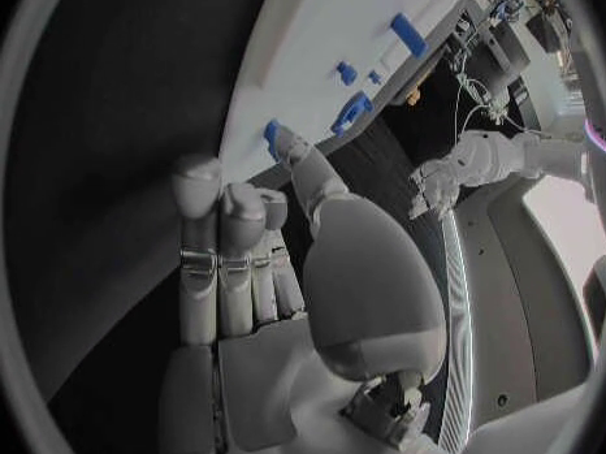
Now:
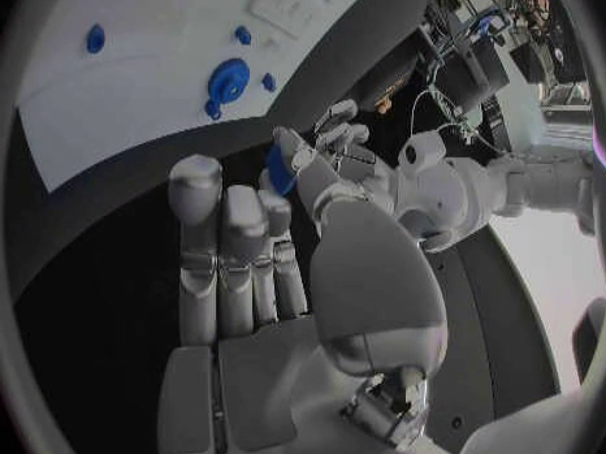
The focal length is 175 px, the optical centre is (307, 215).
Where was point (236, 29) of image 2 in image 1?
[368, 73]
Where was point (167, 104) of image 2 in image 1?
[316, 126]
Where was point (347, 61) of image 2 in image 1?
[402, 75]
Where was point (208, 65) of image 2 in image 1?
[346, 97]
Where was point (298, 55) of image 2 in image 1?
[383, 82]
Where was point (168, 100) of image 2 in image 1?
[318, 123]
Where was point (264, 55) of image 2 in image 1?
[370, 86]
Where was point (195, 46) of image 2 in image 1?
[349, 85]
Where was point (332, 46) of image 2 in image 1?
[399, 68]
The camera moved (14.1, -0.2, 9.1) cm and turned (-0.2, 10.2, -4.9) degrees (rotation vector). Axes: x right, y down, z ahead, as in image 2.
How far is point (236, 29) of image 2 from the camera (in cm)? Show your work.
In image 1: (368, 73)
Lens distortion: too large to triangulate
Depth by eye ≈ 13.8 cm
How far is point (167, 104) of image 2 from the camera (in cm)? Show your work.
In image 1: (316, 126)
Lens distortion: too large to triangulate
Depth by eye ≈ 14.8 cm
